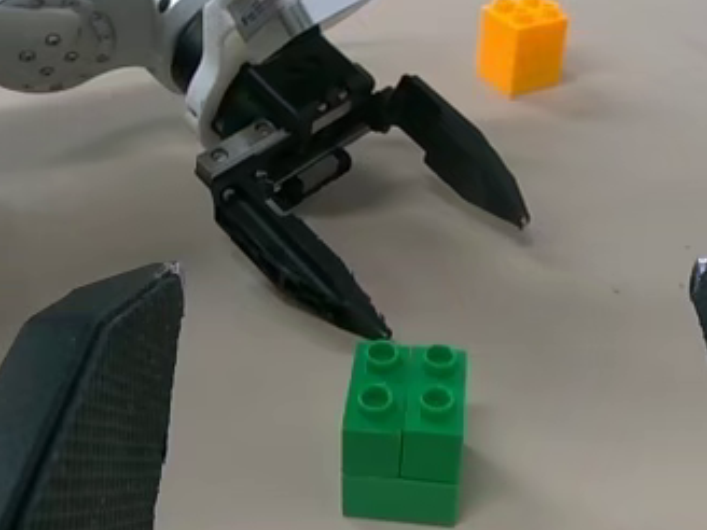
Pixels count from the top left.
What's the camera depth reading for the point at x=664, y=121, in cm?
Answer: ~40.1 centimeters
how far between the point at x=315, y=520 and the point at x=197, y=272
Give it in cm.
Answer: ~11.3 centimeters
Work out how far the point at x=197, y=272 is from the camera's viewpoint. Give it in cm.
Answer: ~31.3 centimeters
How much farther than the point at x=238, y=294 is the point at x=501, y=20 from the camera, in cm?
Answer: ~10.0 centimeters
